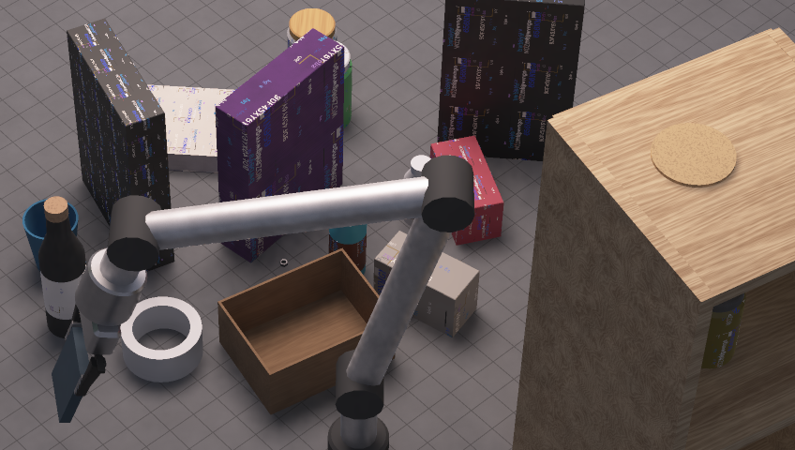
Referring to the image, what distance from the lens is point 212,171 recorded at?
3326mm

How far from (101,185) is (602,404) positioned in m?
0.861

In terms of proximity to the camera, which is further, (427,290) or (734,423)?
(427,290)

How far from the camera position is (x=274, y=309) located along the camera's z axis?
3133 mm

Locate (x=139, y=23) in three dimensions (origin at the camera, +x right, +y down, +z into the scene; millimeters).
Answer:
(-388, -302, 3527)

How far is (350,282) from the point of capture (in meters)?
3.142

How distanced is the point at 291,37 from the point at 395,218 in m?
0.811

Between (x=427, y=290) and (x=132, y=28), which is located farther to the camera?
(x=132, y=28)

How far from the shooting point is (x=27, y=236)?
3.138 metres

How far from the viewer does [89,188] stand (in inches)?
129.39

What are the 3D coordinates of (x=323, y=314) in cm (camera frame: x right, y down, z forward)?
(-9.9, 12.0, 315.4)

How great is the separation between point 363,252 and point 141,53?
0.544 meters

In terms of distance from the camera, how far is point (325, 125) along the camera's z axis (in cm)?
318.8

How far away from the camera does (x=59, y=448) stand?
9.836 ft

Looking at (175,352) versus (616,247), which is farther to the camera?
(175,352)

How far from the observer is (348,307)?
3163 mm

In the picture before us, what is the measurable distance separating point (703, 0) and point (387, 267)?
789 mm

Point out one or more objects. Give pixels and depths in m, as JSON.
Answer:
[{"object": "bin", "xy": [296, 328], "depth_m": 3.137}, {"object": "tray", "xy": [69, 374], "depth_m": 2.876}]
